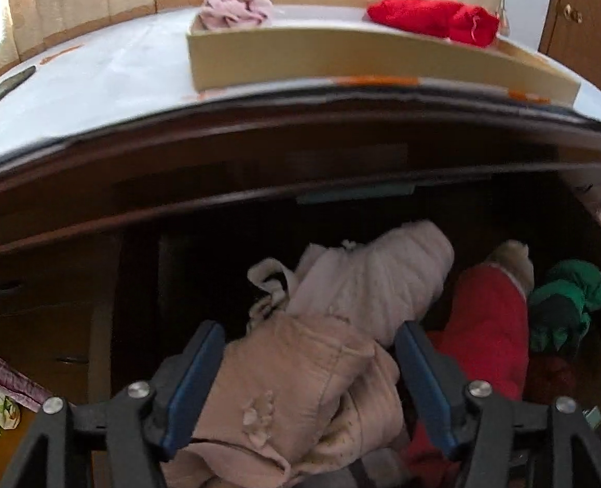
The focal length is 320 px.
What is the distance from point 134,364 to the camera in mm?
149

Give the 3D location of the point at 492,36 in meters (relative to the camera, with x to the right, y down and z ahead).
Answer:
(0.182, -0.200, 0.213)

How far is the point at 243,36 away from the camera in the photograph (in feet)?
0.365

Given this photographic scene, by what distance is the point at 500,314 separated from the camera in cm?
16.3

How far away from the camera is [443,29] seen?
0.769 ft

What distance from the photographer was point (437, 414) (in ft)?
0.222

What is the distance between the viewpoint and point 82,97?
132 mm

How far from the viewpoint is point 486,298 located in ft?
0.570

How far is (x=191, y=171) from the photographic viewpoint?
0.424ft

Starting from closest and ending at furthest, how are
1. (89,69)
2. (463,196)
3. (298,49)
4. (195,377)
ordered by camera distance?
1. (195,377)
2. (298,49)
3. (89,69)
4. (463,196)

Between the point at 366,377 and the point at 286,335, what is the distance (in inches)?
1.68

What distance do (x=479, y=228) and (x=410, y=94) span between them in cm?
20.9

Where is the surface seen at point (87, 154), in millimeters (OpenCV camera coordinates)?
(-88, -37, 105)

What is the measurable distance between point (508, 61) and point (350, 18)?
0.214 m

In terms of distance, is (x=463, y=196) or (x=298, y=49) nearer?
(x=298, y=49)

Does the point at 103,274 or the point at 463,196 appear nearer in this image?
the point at 103,274

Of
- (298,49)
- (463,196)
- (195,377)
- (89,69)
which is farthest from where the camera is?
(463,196)

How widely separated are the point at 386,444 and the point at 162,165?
0.161 m

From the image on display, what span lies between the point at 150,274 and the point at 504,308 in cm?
24.3

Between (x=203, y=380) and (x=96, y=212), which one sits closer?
(x=203, y=380)

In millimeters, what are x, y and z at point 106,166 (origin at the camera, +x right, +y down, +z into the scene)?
(-81, -32, 112)

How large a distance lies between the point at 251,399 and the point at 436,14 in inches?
13.65

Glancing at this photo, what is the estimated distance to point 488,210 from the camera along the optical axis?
30.6 centimetres
